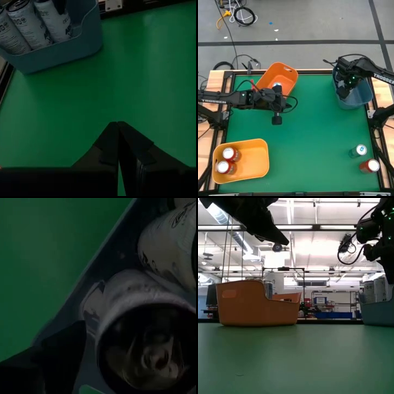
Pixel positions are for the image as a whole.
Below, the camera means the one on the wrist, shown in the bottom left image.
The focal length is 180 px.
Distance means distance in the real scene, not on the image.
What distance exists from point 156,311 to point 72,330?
4.2 centimetres

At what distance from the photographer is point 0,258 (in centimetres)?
23.1

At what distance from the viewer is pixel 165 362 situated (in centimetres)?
7.5

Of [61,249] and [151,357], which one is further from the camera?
[61,249]

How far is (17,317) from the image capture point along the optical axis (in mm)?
251

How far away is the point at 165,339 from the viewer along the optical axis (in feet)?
0.247

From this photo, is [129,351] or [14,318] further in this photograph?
[14,318]

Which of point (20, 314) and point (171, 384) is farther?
point (20, 314)

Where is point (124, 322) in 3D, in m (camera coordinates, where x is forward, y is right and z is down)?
(0.077, 0.012, 0.012)

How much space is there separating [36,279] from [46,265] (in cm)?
2.3

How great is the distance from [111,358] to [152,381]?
0.82 inches

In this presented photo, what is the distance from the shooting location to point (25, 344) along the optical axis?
263mm

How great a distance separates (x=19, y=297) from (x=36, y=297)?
21 millimetres

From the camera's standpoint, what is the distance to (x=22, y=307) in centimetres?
24.8

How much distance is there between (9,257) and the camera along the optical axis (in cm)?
23.0

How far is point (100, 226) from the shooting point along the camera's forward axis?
0.217 m

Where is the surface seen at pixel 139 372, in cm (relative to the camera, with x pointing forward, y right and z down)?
(7.6, 1.8, 3.4)
